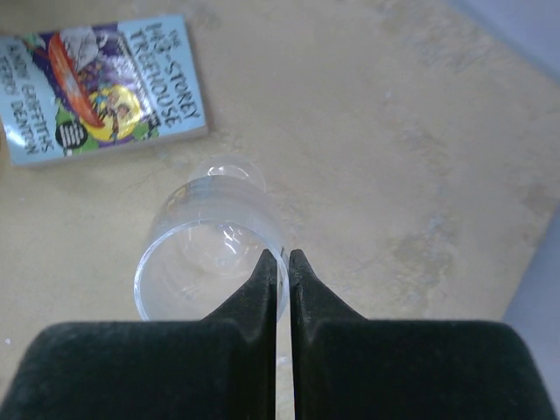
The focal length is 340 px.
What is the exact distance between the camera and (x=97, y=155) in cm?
37.5

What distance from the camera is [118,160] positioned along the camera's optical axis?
1.246 ft

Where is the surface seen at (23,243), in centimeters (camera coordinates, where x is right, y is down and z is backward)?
(-28.4, 3.1, -36.7)

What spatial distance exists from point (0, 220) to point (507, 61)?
2.114 feet

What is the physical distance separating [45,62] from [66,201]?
0.144m

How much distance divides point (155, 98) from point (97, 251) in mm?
180

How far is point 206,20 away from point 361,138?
228 mm

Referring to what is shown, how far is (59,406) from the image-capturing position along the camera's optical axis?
0.030 metres

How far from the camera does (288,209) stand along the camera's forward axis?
0.411 m

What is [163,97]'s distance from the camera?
0.364 meters

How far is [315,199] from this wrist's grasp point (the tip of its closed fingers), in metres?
0.271

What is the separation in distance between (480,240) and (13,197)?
56.0 cm

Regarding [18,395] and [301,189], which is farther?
[301,189]

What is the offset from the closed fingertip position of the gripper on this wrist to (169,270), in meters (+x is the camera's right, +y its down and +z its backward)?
(-0.055, 0.011, -0.014)

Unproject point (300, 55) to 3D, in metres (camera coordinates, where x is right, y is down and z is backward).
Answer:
(0.018, -0.190, -0.409)

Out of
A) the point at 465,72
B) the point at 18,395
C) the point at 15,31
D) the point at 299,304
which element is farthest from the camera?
the point at 465,72

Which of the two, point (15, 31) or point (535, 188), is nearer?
point (15, 31)

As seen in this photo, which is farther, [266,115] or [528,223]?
[528,223]

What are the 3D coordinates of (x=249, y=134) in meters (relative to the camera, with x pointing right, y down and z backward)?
(-0.042, -0.094, -0.402)

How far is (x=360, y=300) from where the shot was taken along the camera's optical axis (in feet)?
1.401

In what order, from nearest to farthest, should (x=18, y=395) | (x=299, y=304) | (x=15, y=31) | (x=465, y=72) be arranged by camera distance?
(x=18, y=395) < (x=299, y=304) < (x=15, y=31) < (x=465, y=72)

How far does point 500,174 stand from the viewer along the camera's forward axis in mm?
454

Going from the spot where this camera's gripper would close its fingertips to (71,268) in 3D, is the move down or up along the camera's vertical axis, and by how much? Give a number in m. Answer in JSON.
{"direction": "down", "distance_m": 0.043}

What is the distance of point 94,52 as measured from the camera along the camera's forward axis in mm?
356

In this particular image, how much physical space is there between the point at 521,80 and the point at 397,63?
7.04 inches

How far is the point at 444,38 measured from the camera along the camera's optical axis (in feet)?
1.437

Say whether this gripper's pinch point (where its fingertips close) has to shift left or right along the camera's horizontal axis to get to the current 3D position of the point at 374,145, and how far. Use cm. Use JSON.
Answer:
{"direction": "right", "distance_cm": 11.0}
